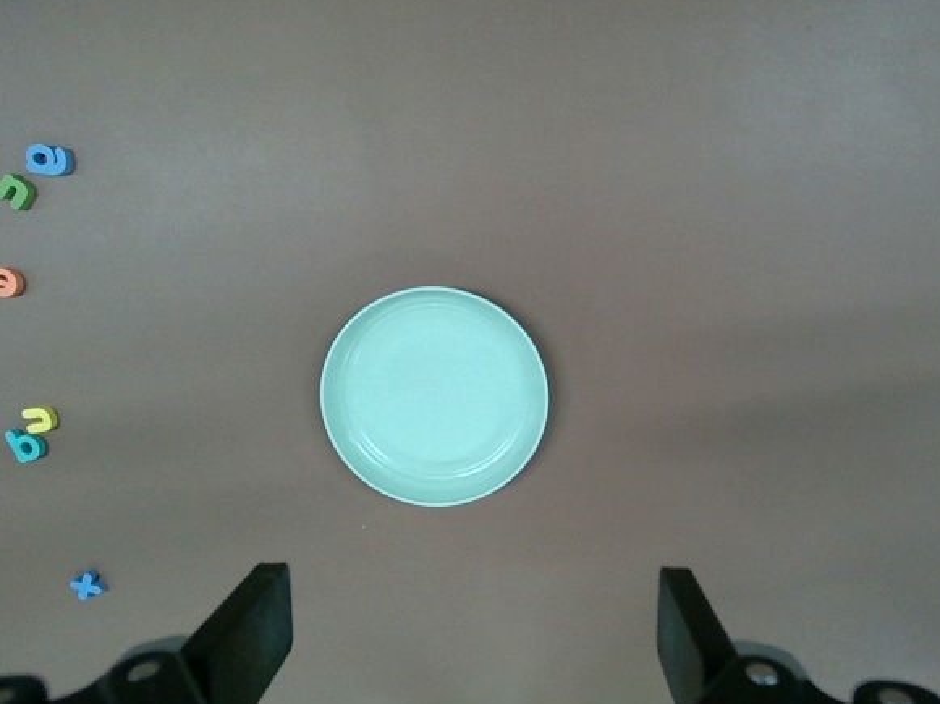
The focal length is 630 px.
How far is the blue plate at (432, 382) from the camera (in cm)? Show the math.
Actual size ≈ 19.9 cm
Edge pixels: (321, 396), (547, 396)
Apparent size = 547 - 321 = 226 px
Distance from the camera = focal length · actual size / apparent size = 630 · 19.9 / 226 = 55.5 cm
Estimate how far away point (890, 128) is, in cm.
52.4
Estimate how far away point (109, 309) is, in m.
0.555
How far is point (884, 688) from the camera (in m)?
0.099
